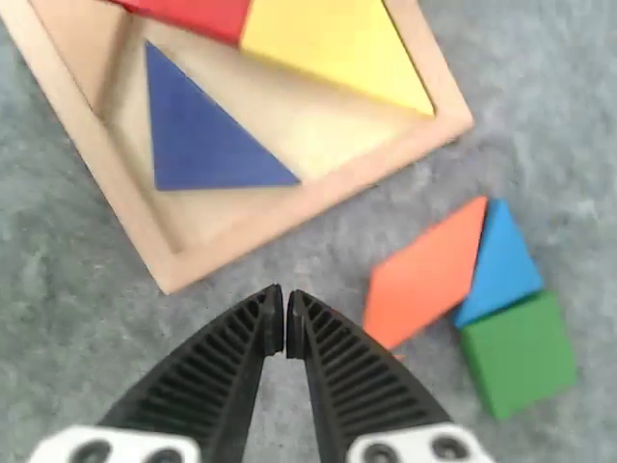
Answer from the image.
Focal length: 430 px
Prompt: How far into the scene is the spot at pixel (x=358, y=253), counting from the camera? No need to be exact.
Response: 160 mm

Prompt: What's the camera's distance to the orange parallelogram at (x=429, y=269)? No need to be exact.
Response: 154 mm

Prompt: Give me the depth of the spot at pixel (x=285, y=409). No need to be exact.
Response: 160 mm

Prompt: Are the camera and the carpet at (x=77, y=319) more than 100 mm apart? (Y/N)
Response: Y

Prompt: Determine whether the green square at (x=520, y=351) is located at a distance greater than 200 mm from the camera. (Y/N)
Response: N

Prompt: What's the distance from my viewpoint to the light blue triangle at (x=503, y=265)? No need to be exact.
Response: 156 mm

